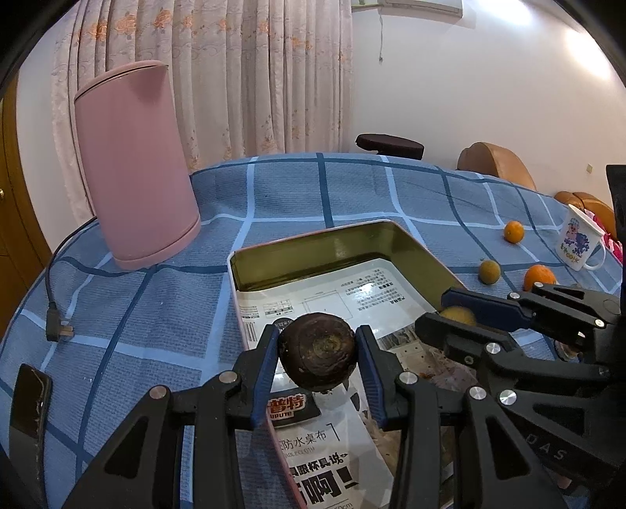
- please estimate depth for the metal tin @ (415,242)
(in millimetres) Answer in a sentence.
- The metal tin @ (415,242) has a depth from the camera of 187 millimetres.
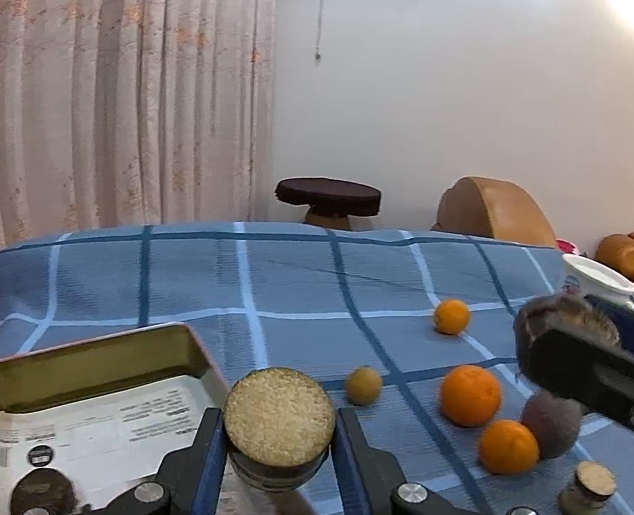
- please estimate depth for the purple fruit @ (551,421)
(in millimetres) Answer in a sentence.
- The purple fruit @ (551,421) has a depth from the camera of 201 millimetres.
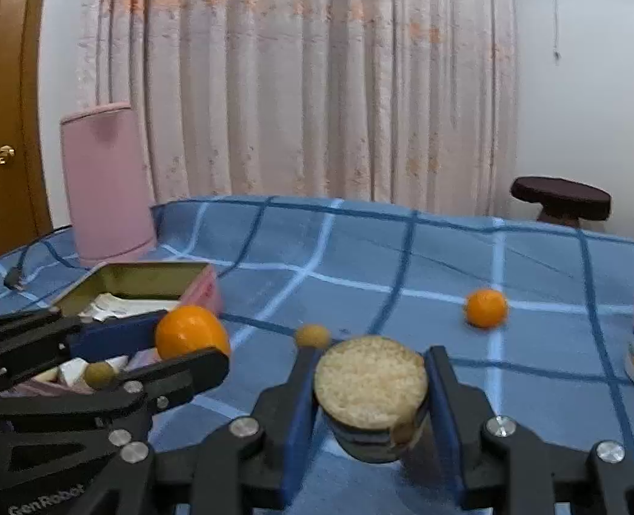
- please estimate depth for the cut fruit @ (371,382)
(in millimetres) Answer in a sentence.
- The cut fruit @ (371,382) has a depth from the camera of 102 millimetres.
